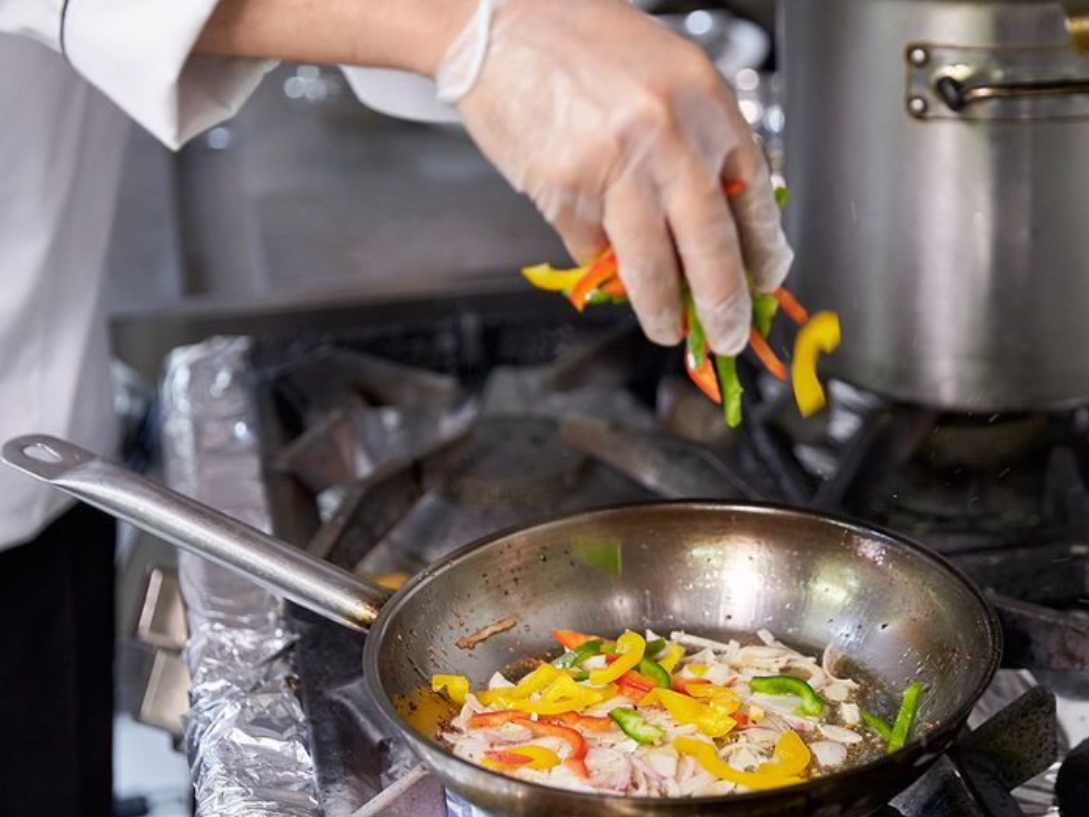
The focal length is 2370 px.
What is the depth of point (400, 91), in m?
1.294
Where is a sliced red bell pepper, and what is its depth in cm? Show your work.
Location: (539, 730)
Endpoints: (477, 713), (586, 752)
Apparent size = √((586 - 477)² + (752 - 713)²) = 116 px
True size ≈ 5.2 cm
Distance = focal length × true size / apparent size = 2370 × 5.2 / 116 = 106.2 cm
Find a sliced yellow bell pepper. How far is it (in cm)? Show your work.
Location: (724, 769)
Endpoints: (674, 744), (797, 783)
Apparent size = √((797 - 674)² + (783 - 744)²) = 129 px
True size ≈ 5.7 cm
Distance = focal length × true size / apparent size = 2370 × 5.7 / 129 = 104.7 cm
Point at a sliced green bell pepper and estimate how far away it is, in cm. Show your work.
Location: (791, 691)
Endpoints: (753, 677), (824, 705)
Apparent size = √((824 - 753)² + (705 - 677)²) = 76 px
True size ≈ 3.5 cm
Distance = focal length × true size / apparent size = 2370 × 3.5 / 76 = 109.1 cm
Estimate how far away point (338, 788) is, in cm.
105.5
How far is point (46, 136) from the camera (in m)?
1.302
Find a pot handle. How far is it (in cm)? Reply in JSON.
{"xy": [1038, 89], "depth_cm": 118.0}
